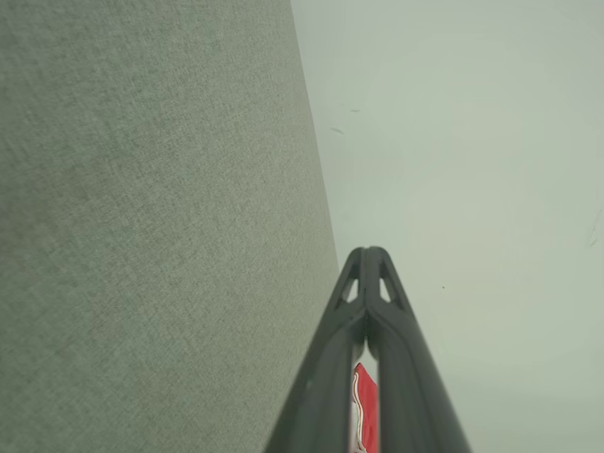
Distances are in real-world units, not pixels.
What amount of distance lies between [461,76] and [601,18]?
194mm

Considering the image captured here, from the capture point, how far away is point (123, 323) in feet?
0.57

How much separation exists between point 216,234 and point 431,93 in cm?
43.0

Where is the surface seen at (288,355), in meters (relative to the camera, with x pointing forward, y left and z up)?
(0.343, 0.012, -0.126)

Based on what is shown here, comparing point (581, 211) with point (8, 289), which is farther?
point (581, 211)

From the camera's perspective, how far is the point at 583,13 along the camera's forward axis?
0.39 metres

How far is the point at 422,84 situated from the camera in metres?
0.50

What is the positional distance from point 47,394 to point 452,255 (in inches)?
25.92

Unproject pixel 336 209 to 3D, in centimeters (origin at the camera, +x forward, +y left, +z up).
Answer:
(66.8, -6.9, 3.3)

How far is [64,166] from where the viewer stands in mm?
148

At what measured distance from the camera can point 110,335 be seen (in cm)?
17.0

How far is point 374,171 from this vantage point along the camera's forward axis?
0.61 meters

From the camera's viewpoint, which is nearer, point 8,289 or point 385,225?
point 8,289

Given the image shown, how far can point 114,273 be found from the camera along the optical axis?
0.17 m

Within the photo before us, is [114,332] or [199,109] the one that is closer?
[114,332]

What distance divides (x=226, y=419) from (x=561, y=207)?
2.040ft

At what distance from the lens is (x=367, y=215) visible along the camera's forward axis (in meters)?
0.66
